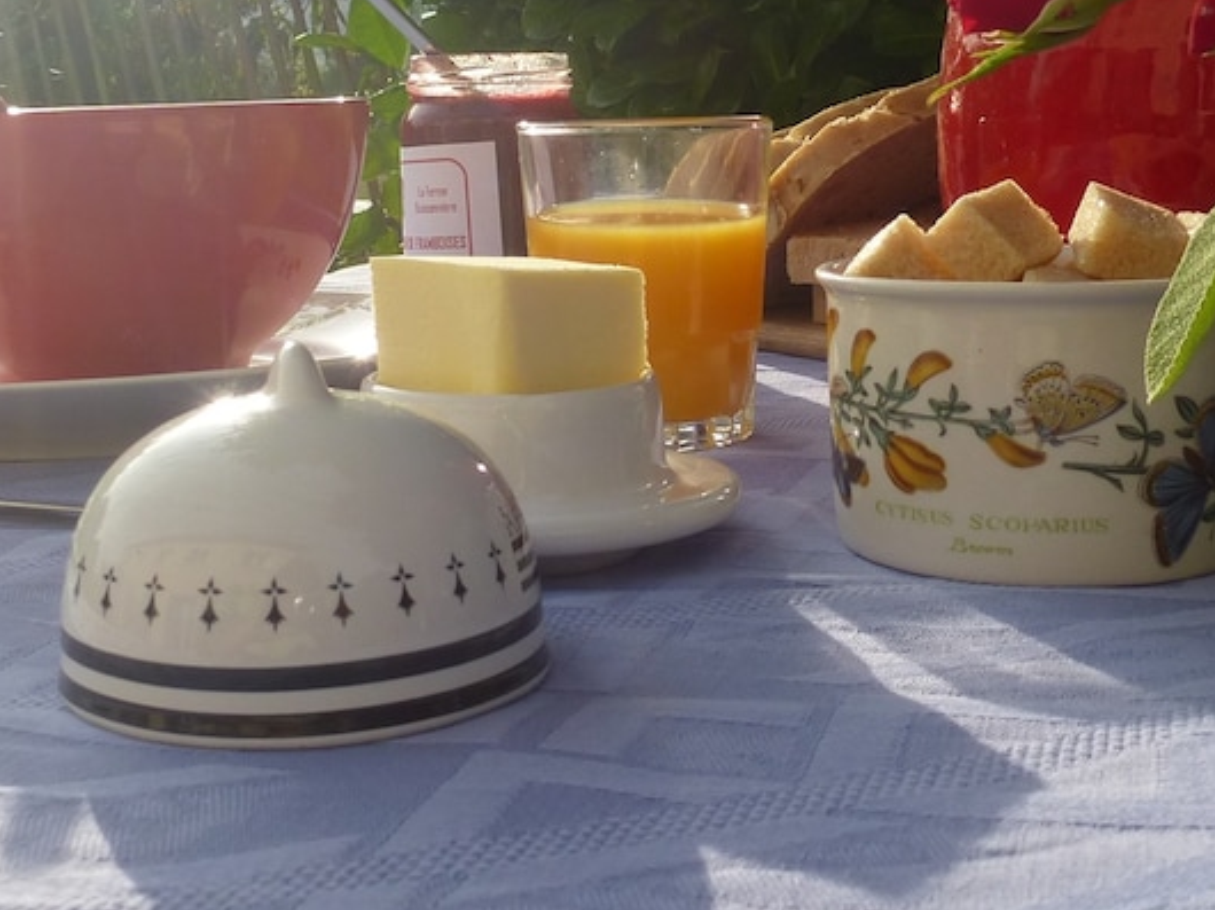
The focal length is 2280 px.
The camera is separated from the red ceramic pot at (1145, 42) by 0.591 metres.
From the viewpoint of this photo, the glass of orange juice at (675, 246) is 0.631 metres away.
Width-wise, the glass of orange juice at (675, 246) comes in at 0.069 metres.
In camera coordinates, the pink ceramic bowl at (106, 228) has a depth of 0.639 metres.
